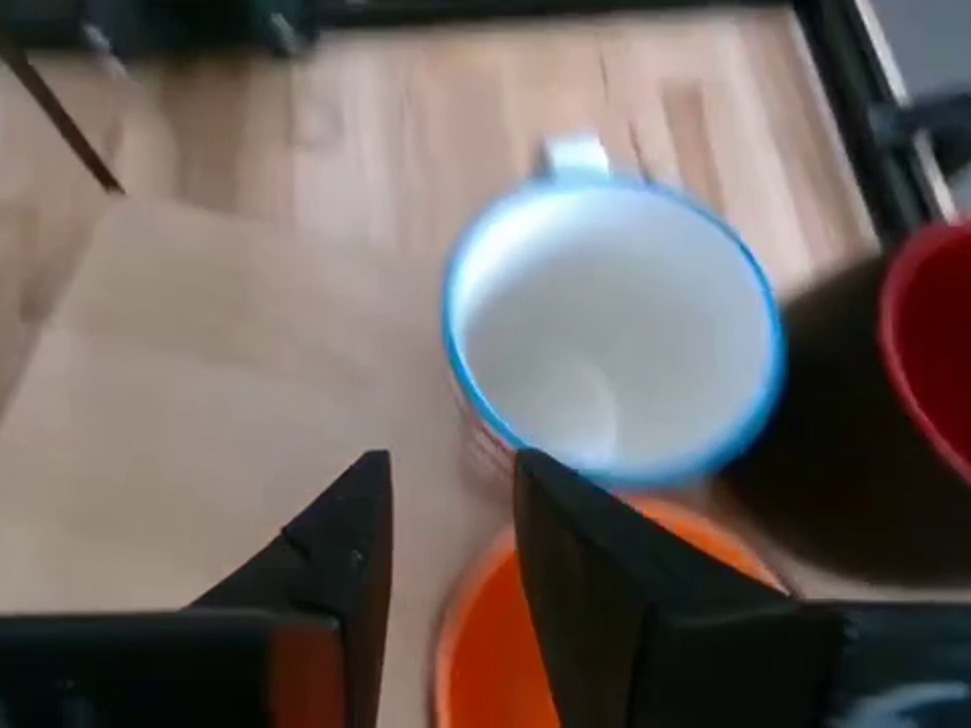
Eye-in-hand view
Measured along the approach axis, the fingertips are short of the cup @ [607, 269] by 76 mm.
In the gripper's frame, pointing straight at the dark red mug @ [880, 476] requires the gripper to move down.
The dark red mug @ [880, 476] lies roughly 126 mm from the fingertips.
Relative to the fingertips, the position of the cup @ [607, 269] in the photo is higher.
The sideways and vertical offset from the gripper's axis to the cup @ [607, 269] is 45 mm to the right and 18 mm up.
